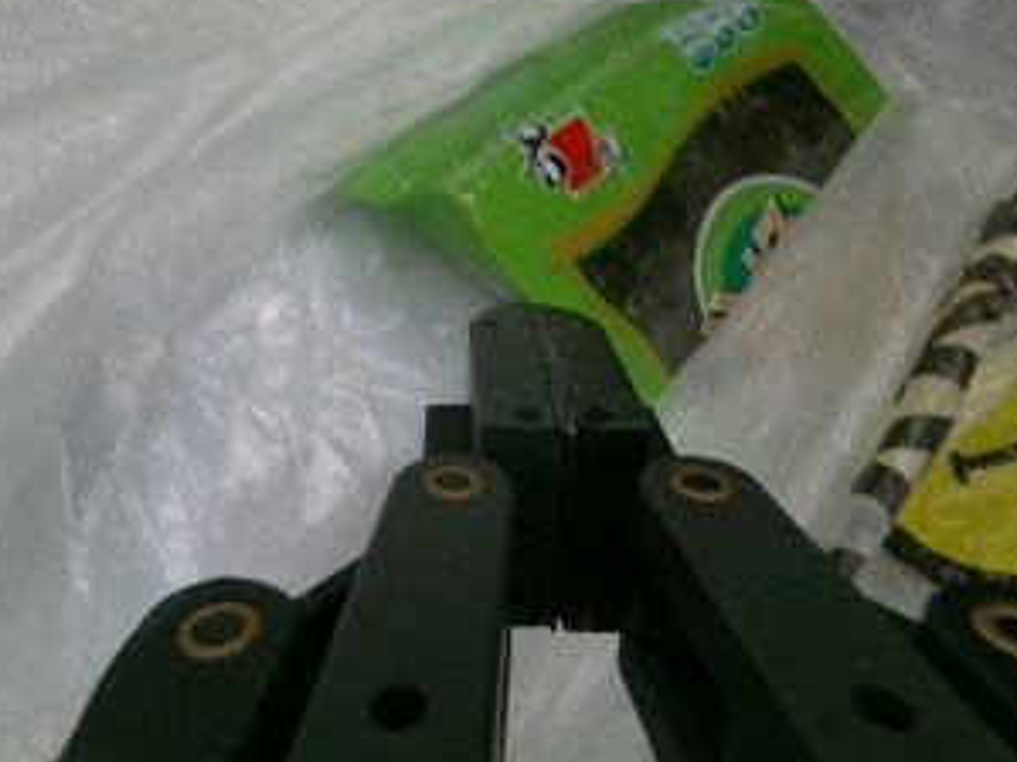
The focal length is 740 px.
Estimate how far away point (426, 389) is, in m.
0.13
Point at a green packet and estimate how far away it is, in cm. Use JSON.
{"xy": [613, 178], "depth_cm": 13.1}
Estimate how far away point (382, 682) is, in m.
0.05
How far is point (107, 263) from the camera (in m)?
0.12
